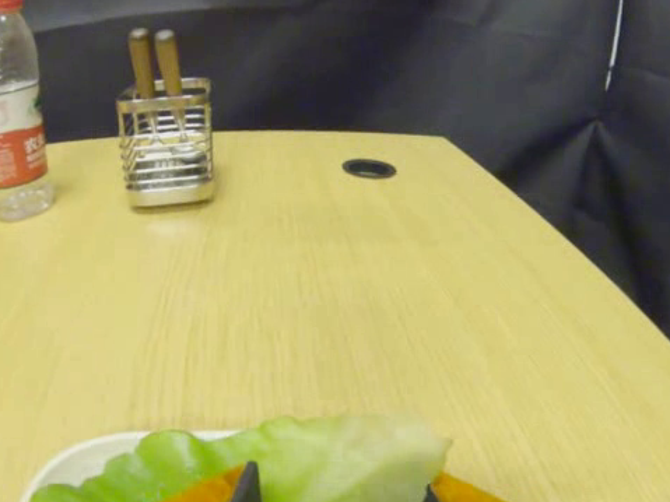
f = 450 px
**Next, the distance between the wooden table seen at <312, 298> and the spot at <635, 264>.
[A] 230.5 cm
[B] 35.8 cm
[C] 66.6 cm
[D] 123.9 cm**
C

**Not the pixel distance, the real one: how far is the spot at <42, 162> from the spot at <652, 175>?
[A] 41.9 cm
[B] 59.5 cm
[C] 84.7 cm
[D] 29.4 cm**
C

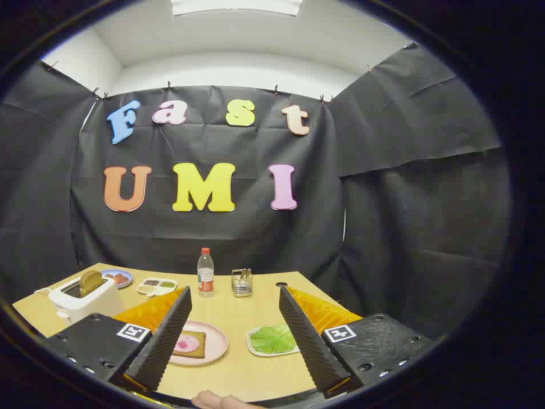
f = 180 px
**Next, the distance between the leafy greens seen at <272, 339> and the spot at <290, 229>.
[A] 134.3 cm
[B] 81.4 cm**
B

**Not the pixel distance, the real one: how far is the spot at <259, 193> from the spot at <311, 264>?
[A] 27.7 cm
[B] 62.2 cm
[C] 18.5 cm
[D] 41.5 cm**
B

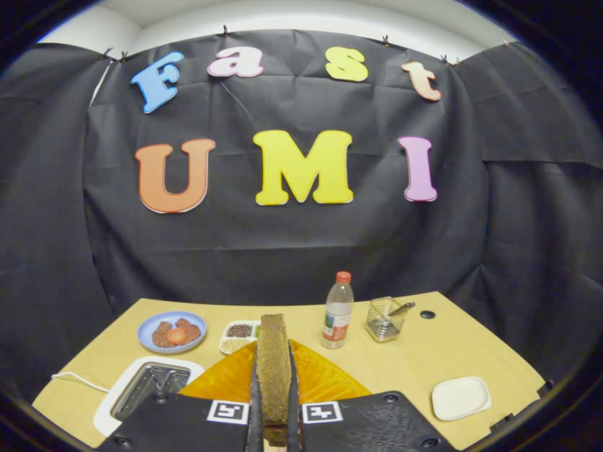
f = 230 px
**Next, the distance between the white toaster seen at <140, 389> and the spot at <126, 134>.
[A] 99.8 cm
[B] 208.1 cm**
A

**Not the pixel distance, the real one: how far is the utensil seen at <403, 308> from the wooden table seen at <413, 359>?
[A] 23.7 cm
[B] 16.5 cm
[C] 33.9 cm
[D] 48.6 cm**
B

